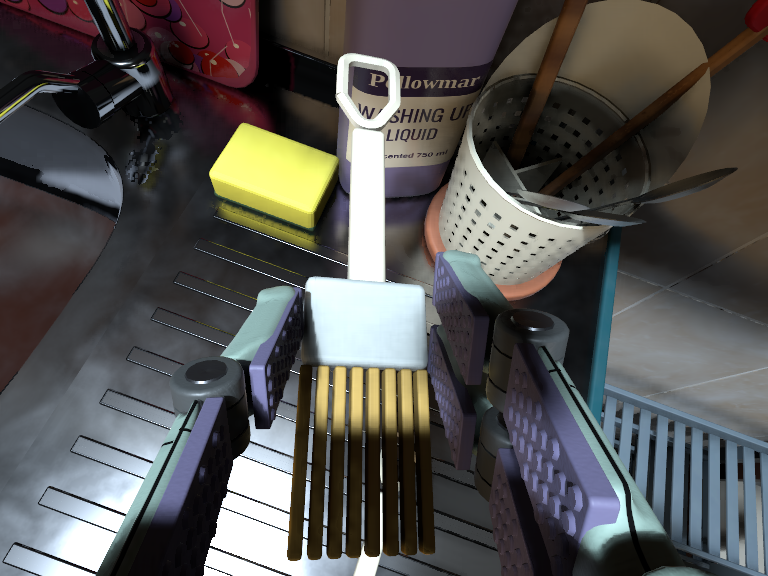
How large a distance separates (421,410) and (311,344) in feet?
0.139

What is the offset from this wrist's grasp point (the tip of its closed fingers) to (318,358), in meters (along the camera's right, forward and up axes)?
(-0.016, 0.012, -0.008)

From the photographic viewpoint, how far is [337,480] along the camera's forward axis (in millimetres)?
130

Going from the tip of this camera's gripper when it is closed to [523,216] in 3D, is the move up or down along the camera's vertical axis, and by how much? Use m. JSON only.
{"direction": "up", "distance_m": 0.061}

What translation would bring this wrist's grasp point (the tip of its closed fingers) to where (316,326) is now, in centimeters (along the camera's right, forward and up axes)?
(-1.8, 1.6, 0.2)

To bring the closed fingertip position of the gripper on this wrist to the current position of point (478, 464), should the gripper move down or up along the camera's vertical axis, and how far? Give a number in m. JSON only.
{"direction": "down", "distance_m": 0.027}

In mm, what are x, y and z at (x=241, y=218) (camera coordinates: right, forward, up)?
(-126, 384, 61)

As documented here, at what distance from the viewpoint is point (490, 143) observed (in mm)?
377

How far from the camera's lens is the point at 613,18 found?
0.936 feet

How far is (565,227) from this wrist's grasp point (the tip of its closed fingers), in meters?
0.194

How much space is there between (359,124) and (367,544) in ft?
0.513

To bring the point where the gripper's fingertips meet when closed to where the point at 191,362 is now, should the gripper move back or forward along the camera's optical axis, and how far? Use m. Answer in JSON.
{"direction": "back", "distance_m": 0.033}

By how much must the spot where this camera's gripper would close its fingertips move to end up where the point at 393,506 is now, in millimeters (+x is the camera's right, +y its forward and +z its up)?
(8, 1, -50)

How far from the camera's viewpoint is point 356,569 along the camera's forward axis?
28.9 cm

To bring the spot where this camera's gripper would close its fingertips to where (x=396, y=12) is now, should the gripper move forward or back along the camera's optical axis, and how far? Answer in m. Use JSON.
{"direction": "forward", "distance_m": 0.114}

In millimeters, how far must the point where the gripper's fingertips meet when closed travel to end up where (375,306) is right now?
25

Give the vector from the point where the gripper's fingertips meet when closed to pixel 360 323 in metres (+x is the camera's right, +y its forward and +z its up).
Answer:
(-0.003, 0.020, 0.003)

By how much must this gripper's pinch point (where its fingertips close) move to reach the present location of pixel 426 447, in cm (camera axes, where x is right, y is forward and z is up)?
(1.9, 1.0, -3.6)

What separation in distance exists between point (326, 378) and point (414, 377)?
0.101 ft

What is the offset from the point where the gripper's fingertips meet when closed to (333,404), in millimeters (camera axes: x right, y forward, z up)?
(-11, 9, -22)
